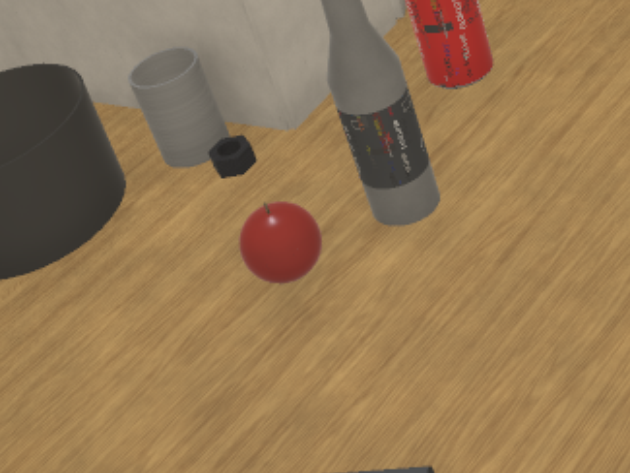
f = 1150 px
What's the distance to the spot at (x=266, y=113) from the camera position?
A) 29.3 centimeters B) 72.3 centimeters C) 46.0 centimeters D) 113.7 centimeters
D)
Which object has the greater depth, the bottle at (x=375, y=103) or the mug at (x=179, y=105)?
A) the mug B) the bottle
A)
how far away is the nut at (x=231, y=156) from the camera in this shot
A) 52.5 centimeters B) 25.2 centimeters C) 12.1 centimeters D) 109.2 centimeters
D)
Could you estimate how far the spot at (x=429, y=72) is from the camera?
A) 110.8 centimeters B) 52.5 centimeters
A)
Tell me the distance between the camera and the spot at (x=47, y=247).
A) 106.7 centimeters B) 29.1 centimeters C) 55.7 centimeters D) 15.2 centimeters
A)
